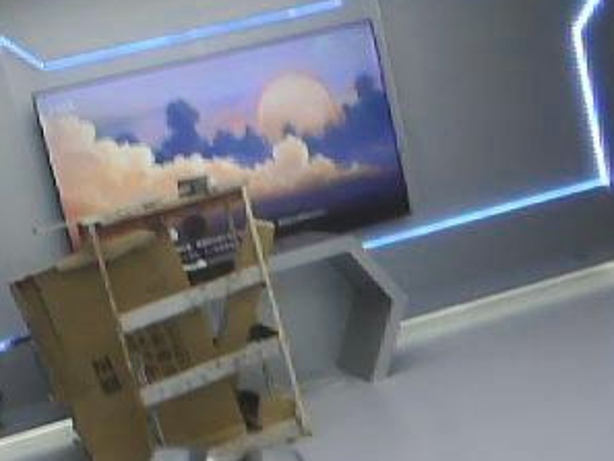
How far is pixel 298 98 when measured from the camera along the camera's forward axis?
234.15 inches

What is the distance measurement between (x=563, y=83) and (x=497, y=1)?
2.183 feet

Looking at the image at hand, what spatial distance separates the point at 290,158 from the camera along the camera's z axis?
5936mm

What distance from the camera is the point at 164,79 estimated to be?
571.2 cm

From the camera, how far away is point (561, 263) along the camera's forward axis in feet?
21.375

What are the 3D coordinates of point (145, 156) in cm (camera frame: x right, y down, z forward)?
(-90.1, -41.8, 566.4)

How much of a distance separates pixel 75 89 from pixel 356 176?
5.581 ft

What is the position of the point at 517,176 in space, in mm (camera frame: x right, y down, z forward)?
(1294, -331, 6470)

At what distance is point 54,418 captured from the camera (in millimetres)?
5429

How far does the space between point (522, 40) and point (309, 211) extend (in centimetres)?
175.1

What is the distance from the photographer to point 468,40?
6.379 meters

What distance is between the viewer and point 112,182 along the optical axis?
18.379ft

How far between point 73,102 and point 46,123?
189mm

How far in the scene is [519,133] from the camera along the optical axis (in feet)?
21.263

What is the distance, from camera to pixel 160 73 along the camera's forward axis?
570.8cm

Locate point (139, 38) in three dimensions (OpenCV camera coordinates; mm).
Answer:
(-950, -1093, 5763)
